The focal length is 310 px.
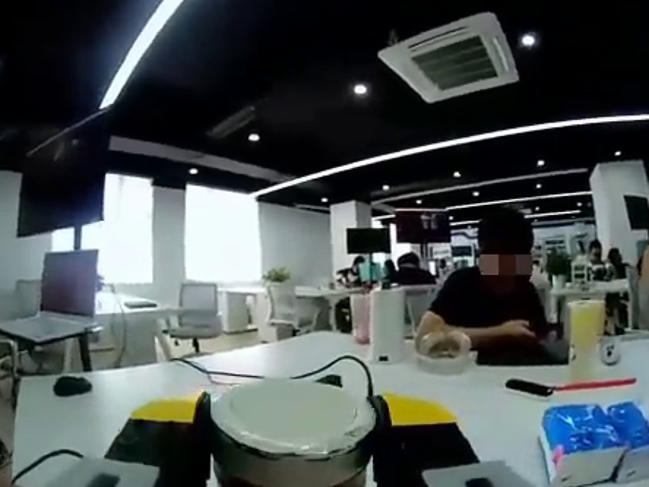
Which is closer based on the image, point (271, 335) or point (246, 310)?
point (271, 335)

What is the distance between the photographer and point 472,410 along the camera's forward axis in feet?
1.535

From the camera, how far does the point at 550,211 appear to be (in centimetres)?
497.0

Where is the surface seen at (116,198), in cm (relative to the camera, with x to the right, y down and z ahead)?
(-315.6, -73.9, 390.2)

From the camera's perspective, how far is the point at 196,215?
5.068m

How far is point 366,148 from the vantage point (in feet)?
15.209

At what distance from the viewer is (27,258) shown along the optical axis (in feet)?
8.911

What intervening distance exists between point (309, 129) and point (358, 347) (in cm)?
359.8

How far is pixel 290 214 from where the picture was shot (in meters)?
6.455

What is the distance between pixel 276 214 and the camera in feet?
20.423

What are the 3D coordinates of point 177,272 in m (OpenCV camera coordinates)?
(-2.381, 0.466, 4.598)

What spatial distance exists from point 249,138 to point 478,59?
10.805 feet

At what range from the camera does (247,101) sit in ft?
10.762

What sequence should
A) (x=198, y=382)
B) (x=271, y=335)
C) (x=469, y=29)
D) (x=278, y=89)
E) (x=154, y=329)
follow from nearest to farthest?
1. (x=198, y=382)
2. (x=469, y=29)
3. (x=154, y=329)
4. (x=278, y=89)
5. (x=271, y=335)

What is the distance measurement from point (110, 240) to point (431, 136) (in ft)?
16.255

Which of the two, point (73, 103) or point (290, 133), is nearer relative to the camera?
point (73, 103)

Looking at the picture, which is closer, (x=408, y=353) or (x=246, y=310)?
(x=408, y=353)

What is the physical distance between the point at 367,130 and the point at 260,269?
3.257 metres

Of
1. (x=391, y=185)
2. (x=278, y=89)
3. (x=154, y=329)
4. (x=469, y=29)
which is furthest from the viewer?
(x=391, y=185)

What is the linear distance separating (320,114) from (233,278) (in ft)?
10.776

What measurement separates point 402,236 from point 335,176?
10.338 ft

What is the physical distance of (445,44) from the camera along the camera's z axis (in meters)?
1.789

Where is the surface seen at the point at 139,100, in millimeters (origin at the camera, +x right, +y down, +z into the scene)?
(-2090, -1717, 2833)
